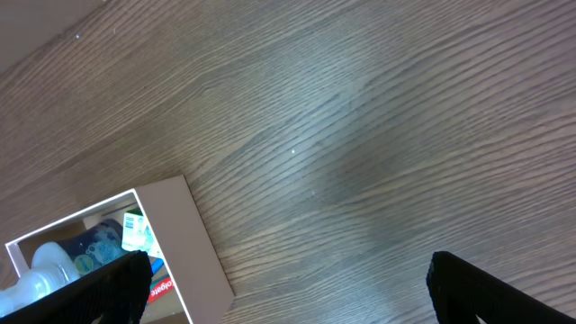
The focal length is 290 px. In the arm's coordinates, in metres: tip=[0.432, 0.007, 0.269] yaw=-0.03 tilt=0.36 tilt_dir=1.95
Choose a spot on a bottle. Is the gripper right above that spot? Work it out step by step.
Bottle: pixel (67, 259)
Going straight down, the gripper lands at: (319, 167)
Offset right in the picture ≈ -0.282 m
Offset up in the picture ≈ -0.105 m
Picture right, in the arm's axes = (cos(yaw), sin(yaw)) = (cos(-0.03), sin(-0.03)) = (1.000, -0.030)
Picture up, in the arm's axes = (-sin(yaw), cos(yaw)) = (0.030, 1.000)
Move = offset right * picture right + offset up * picture up = -0.282 * (1.000, -0.030) + (-0.105) * (0.030, 1.000) = (-0.285, -0.097) m
Target = tip + move = (0.432, 0.007) + (-0.285, -0.097) = (0.147, -0.090) m
Length of the move = sqrt((-0.285)^2 + (-0.097)^2) = 0.301 m
Lined up (within 0.02 m)? 0.301 >= 0.02, so no
